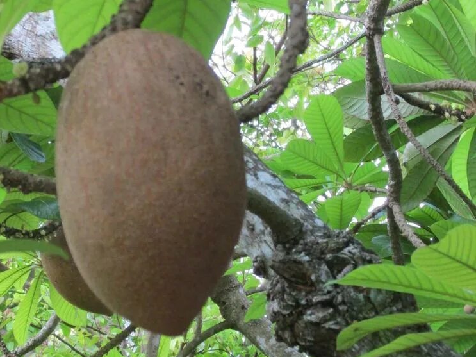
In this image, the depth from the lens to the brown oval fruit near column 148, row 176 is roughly 25.7 inches.
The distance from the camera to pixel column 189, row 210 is 25.7 inches.
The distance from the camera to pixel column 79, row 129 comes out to 27.2 inches.
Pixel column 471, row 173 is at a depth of 61.6 inches.
